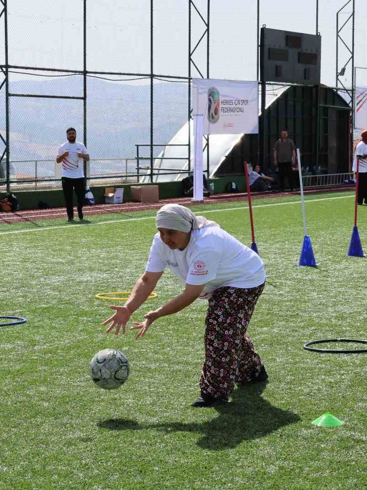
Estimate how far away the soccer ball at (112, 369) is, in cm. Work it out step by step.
Opposite edges: (109, 348), (109, 389)
True size across the view ≈ 27.4 cm
Apparent size = 389 - 348 = 41 px
Focal length ≈ 940 px
Distance from the camera = focal length × true size / apparent size = 940 × 27.4 / 41 = 628.2 cm
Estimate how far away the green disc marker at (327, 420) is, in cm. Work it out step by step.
Opposite edges: (311, 422), (343, 422)
True size across the view ≈ 19.4 cm
Apparent size = 343 - 311 = 32 px
Distance from the camera = focal length × true size / apparent size = 940 × 19.4 / 32 = 569.9 cm
